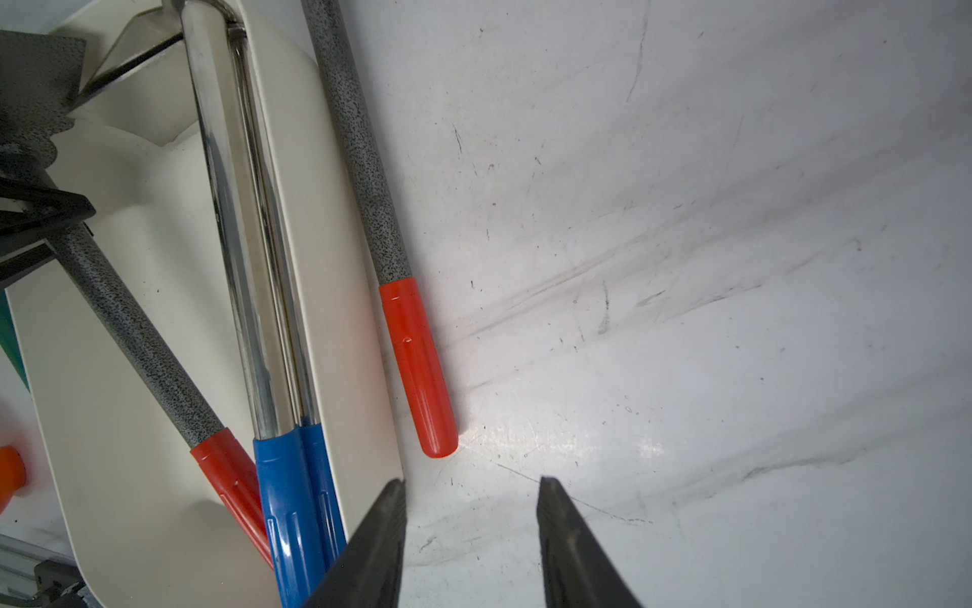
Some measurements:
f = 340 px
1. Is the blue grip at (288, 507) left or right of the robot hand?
left
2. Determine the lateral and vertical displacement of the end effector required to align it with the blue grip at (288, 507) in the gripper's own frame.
4.3 inches left; 4.0 inches down
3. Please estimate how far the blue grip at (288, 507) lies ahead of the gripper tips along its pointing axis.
2.6 inches
